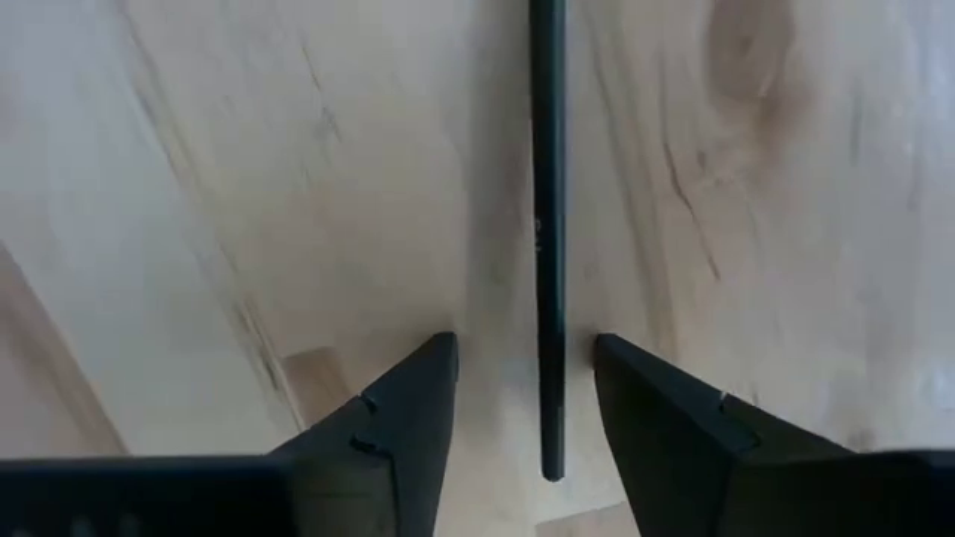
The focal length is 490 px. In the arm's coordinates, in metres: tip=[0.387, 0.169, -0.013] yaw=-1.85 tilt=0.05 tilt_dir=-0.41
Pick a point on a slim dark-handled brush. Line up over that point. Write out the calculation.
Slim dark-handled brush: at (548, 340)
Going straight down, the gripper lands at: (533, 351)
Error right in the image ≈ 0.001 m
Error up in the image ≈ 0.008 m
Image right, in the arm's axes = (cos(yaw), sin(yaw)) = (cos(-1.85), sin(-1.85)) = (-0.276, -0.961)
Image up, in the arm's axes = (-sin(yaw), cos(yaw)) = (0.961, -0.276)
Move = error right * image right + error up * image up = 0.001 * (-0.276, -0.961) + 0.008 * (0.961, -0.276) = (0.007, -0.003) m
Target = tip + move = (0.387, 0.169) + (0.007, -0.003) = (0.394, 0.166) m
Distance to move = sqrt(0.007^2 + (-0.003)^2) = 0.008 m
Lined up before the move (within 0.02 m)? 0.008 < 0.02, so yes
